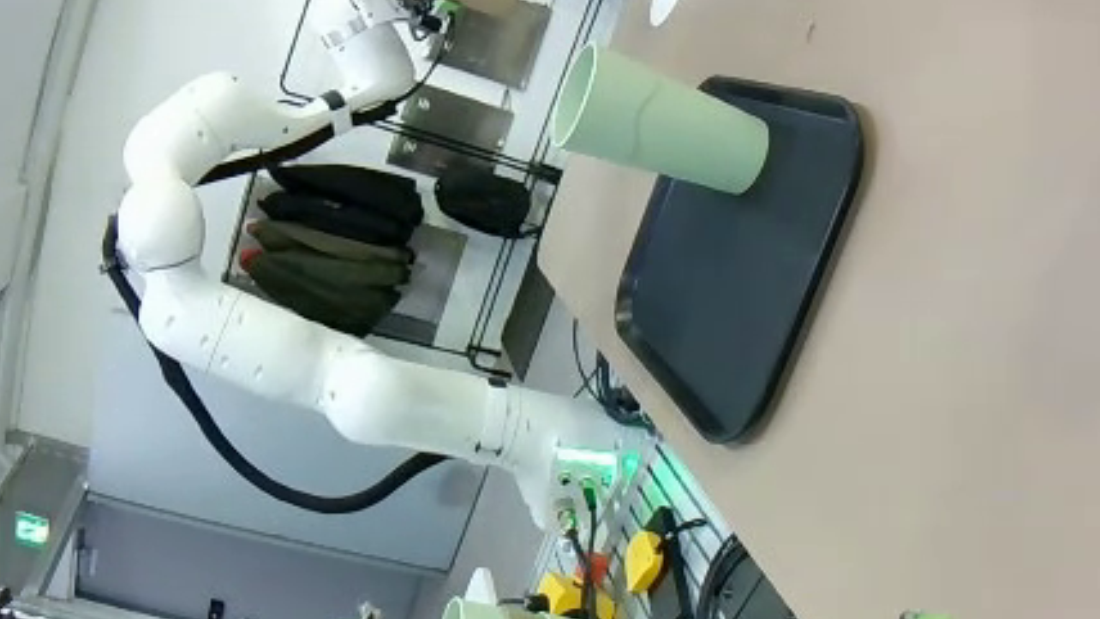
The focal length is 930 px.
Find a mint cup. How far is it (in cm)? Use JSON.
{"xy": [620, 111], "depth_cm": 66.6}
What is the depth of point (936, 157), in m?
0.522
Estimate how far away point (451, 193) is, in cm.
423.2
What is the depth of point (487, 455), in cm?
116.6
